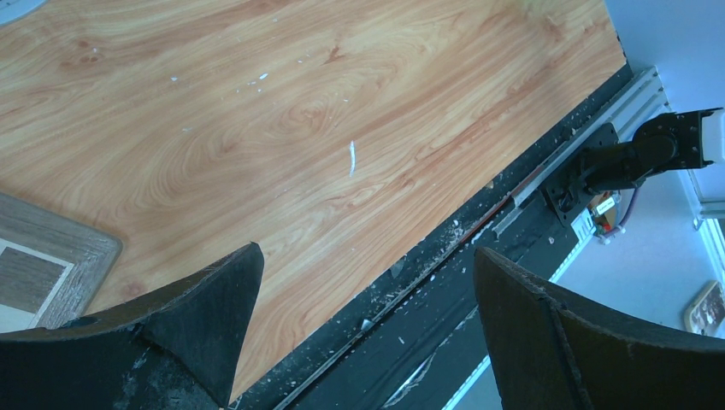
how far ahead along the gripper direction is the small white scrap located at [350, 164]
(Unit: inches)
Looks like 6.9 inches.
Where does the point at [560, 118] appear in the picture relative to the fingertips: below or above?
The point at [560, 118] appears above the fingertips in the picture.
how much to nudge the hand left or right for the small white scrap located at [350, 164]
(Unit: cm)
1.7 centimetres to the left, approximately.
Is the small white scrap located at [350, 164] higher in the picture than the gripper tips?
Yes.
